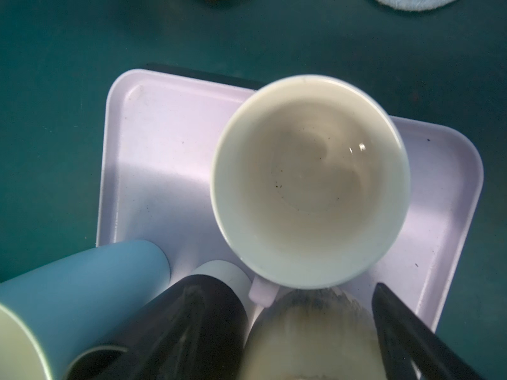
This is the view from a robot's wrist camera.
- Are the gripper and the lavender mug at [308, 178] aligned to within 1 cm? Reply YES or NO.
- NO
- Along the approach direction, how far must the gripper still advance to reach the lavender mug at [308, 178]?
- About 3.6 in, forward only.
